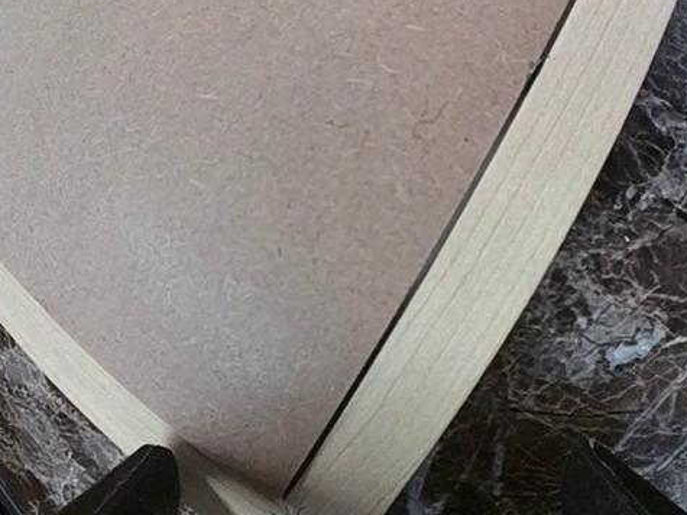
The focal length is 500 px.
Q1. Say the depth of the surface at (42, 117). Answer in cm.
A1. The camera is 12.7 cm from the surface at (42, 117).

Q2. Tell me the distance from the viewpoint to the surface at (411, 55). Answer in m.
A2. 0.098 m from the camera.

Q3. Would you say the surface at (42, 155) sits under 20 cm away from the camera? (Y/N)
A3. Y

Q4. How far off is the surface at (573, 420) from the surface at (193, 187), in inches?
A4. I'd say 4.1 in.

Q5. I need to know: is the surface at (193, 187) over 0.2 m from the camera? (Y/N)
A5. N

